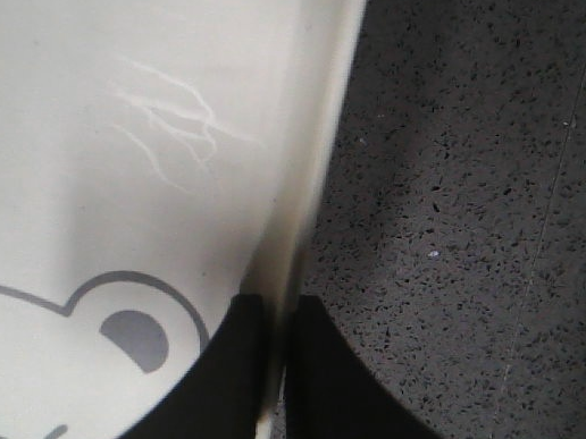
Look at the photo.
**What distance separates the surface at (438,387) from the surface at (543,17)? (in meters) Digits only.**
0.185

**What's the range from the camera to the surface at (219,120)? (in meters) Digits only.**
0.126

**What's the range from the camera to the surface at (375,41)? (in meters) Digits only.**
0.273

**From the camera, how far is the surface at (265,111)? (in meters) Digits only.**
0.123

